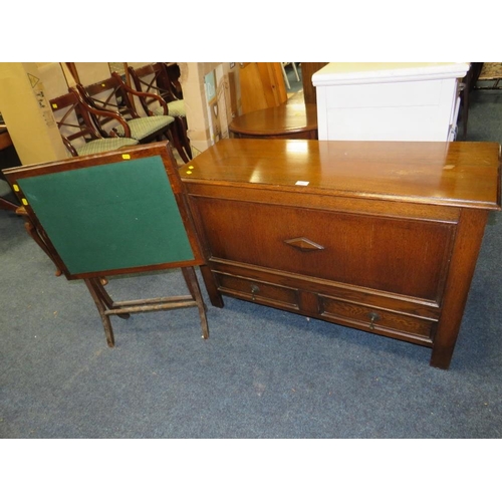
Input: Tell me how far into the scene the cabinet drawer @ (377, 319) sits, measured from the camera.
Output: 1.67 metres.
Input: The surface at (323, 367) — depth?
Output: 1.74 metres.
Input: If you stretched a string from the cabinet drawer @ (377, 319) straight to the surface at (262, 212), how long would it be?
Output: 0.54 metres.
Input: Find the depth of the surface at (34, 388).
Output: 1.82 metres.
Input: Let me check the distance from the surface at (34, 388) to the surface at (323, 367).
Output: 1.09 metres.
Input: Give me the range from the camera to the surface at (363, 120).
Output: 1.70 metres.
